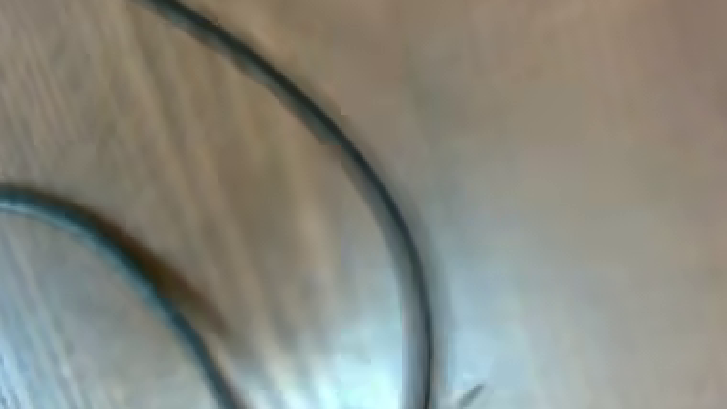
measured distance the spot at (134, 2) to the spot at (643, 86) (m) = 0.132
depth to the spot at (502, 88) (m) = 0.164
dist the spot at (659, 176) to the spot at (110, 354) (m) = 0.154
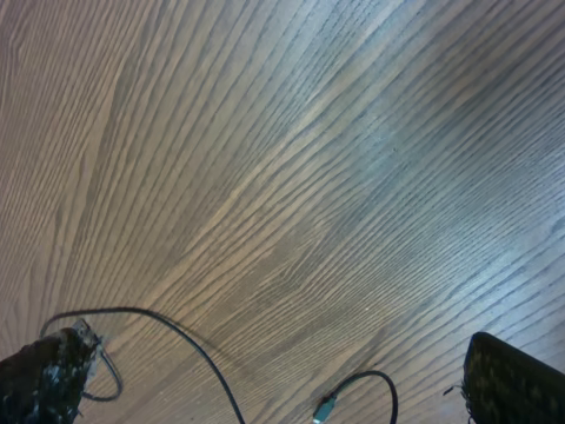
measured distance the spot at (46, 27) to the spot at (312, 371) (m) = 0.364
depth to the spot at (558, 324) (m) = 0.267
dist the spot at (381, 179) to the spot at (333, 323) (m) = 0.136
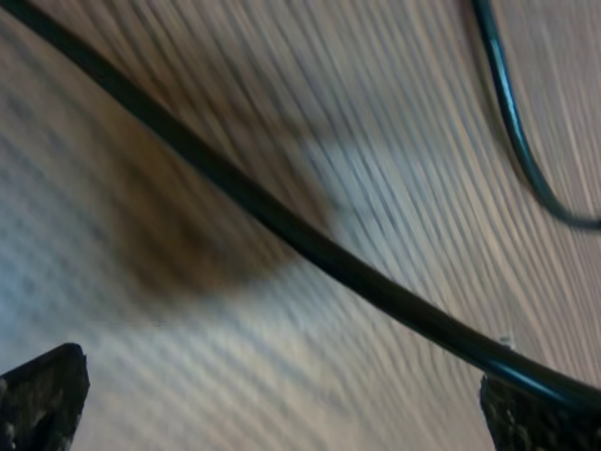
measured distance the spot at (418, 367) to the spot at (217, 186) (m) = 0.113
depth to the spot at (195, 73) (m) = 0.106
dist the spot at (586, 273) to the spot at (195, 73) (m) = 0.183
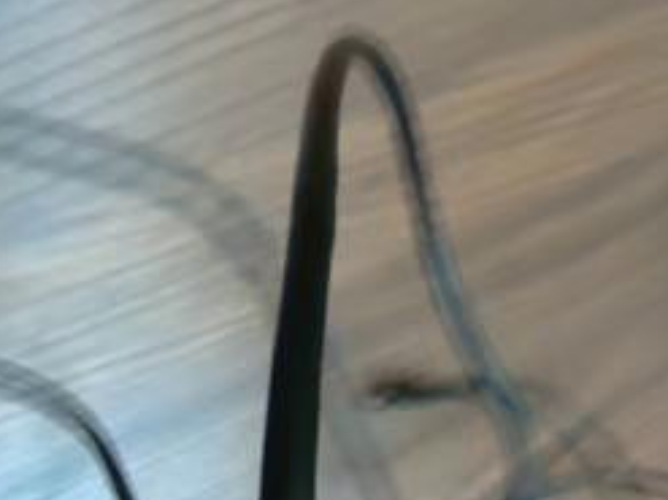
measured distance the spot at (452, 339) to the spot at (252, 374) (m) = 0.085
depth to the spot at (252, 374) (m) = 0.300
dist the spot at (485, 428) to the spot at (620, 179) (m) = 0.116
